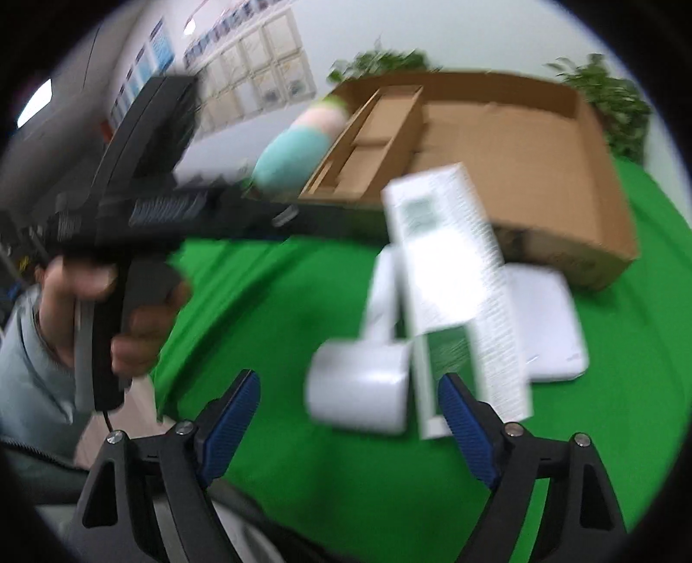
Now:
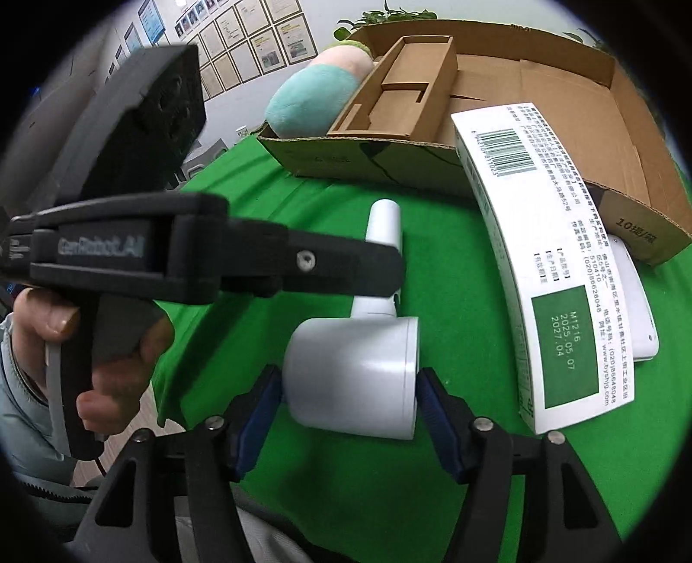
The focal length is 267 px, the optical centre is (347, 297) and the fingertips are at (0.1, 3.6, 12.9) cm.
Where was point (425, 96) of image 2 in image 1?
[382, 157]
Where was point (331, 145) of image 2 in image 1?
[300, 207]
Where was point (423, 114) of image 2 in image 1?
[377, 176]
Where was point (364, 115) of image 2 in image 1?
[333, 174]
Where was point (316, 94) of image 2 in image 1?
[294, 155]
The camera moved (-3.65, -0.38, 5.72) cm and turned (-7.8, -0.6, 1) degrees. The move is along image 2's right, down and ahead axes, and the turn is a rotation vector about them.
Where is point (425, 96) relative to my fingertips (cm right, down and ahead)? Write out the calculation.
Same point in image 1: (382, 157)
Lens distortion: too large to triangulate
Estimated depth ≈ 19.6 cm
Right of the camera ≈ 7.6 cm
Down from the camera ≈ -19.5 cm
From the fingertips = (right, down, depth) − fingertips = (7.6, -19.5, 19.6) − (0.1, 3.6, 12.9) = (7.5, -23.1, 6.7) cm
Between the fingers? no
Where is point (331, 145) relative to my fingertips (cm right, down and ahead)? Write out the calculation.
Same point in image 1: (300, 207)
Lens distortion: significant, but it mostly cancels in the depth
Corrected for the turn = (300, 207) rotated by (7.8, 0.6, -1) degrees = (298, 165)
Shift in x = 298 − 331 = -33 px
Pixels from centre = 298 − 347 = -49 px
Depth = (focal length × move right − pixels from centre × move ahead) / shift = (267 × (-3.65) − (-49) × 5.72) / (-33) = (-974.55 − (-280.28)) / (-33) = -694.27 / (-33) = 21.0 cm
Right of the camera ≈ -1.5 cm
Down from the camera ≈ -13.5 cm
From the fingertips = (right, down, depth) − fingertips = (-1.5, -13.5, 21.0) − (0.1, 3.6, 12.9) = (-1.6, -17.1, 8.1) cm
Between the fingers? no
